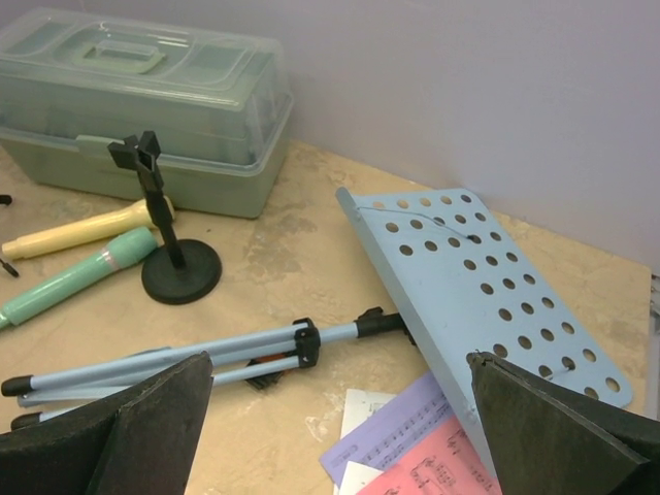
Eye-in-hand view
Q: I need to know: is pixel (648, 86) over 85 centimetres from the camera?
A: no
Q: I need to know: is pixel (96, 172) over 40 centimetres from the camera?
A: yes
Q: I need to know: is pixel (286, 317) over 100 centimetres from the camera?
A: no
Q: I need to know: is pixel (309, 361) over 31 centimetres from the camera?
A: yes
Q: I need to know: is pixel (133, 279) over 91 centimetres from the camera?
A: no
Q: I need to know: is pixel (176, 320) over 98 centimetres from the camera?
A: no
